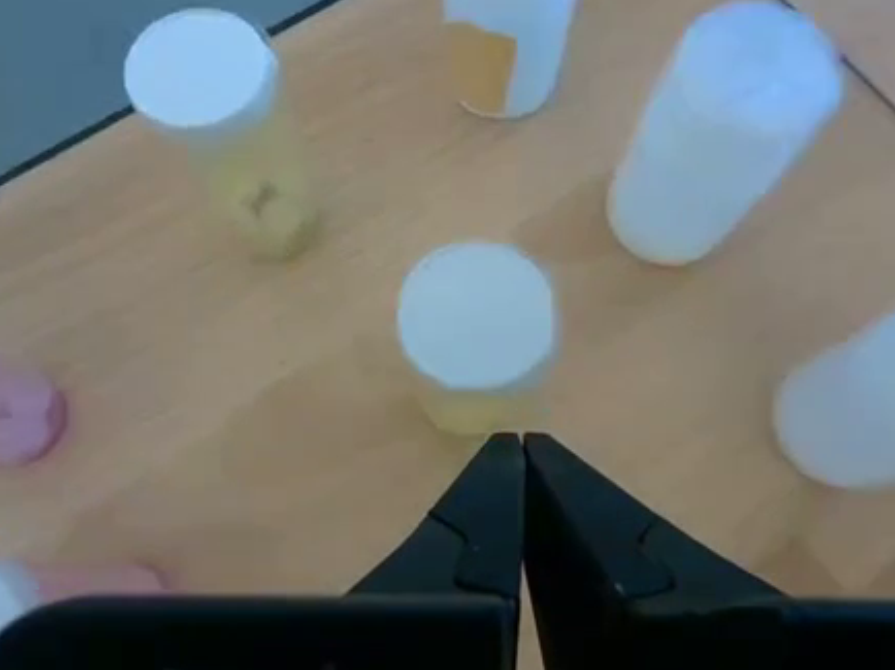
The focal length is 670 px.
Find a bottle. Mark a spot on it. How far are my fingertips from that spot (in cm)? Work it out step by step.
Where the fingertips would meet: pixel (519, 473), depth ≈ 11.0 cm
Bottle: pixel (747, 93), depth ≈ 12.6 cm
Forward = object depth - fingertip depth = 12.6 - 11.0 = 1.6 cm
Right of the fingertips ≈ 4.5 cm
Down from the fingertips ≈ -6.9 cm
Total distance = √(forward² + right² + down²) = √(1.6² + 4.5² + (-6.9)²) = 8.4 cm
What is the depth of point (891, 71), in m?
0.252
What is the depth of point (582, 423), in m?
0.168
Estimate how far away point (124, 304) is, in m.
0.174
